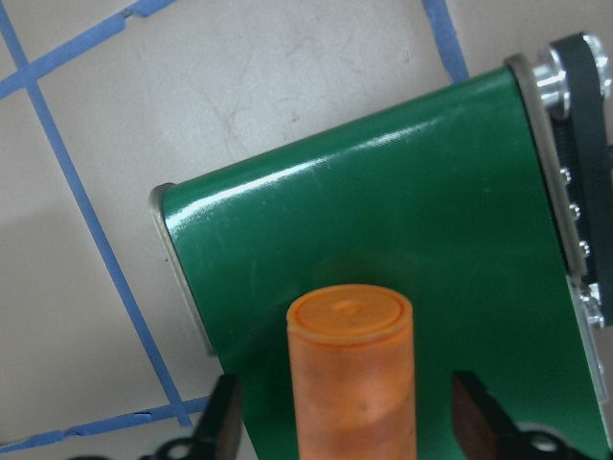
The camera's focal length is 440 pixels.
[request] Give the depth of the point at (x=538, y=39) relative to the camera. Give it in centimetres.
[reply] 20.8 centimetres.
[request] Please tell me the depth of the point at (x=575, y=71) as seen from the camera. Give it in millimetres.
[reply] 148 millimetres, roughly.
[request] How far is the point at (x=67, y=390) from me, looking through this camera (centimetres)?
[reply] 33.5 centimetres, roughly.
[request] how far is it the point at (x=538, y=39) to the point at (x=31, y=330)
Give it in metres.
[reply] About 0.375 metres.
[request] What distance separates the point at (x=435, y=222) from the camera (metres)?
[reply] Its depth is about 0.169 metres.
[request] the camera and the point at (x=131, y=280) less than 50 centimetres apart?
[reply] Yes
